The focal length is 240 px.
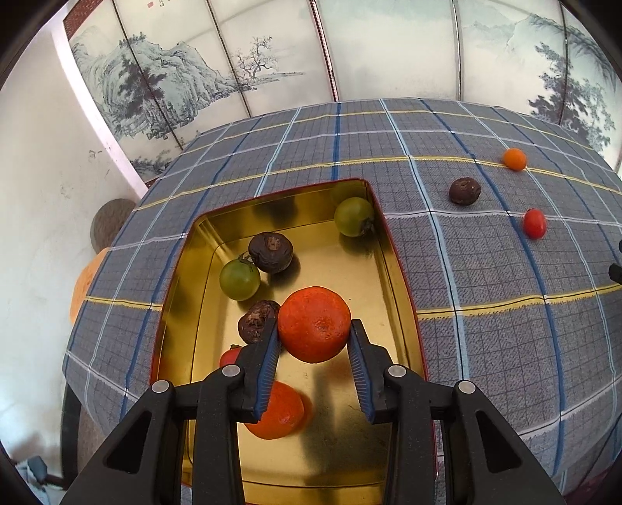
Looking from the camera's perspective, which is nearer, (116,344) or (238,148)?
(116,344)

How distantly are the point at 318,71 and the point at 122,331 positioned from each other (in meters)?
0.956

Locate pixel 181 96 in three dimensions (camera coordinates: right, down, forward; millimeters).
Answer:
(-679, -863, 880)

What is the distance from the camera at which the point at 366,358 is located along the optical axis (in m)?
0.084

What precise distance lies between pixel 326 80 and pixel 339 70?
6.7cm

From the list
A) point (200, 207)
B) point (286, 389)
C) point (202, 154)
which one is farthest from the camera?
point (202, 154)

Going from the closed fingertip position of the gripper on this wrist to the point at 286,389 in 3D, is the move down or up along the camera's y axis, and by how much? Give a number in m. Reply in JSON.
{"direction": "down", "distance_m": 0.044}

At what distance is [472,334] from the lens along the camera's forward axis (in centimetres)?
14.4

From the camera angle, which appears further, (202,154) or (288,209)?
(202,154)

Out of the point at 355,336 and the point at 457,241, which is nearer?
the point at 355,336

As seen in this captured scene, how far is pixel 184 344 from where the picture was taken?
6.76 inches

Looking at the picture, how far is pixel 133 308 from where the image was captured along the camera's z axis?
235mm

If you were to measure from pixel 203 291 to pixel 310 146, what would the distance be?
0.281m

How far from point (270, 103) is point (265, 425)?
113.0cm

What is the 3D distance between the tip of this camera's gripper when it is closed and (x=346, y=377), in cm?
5.5

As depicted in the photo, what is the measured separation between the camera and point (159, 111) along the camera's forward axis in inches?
36.70

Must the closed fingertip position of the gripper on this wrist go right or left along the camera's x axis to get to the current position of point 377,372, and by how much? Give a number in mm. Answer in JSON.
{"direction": "right", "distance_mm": 23}

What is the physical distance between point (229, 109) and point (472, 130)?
109.1cm

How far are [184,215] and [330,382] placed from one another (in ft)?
1.022

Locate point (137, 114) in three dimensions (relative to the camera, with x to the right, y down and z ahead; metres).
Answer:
(-1.023, -0.874, 0.912)

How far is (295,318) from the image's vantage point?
0.106 meters

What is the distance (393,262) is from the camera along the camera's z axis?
0.512 ft

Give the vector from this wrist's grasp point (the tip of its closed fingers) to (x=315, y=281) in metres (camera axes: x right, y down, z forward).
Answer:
(0.004, -0.019, 0.072)

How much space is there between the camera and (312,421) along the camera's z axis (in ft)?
0.447

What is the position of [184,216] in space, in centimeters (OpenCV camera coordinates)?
(-19.3, -6.9, 32.1)

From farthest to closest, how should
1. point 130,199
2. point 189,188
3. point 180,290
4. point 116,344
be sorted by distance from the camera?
point 130,199
point 189,188
point 116,344
point 180,290

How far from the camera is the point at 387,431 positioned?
12.1cm
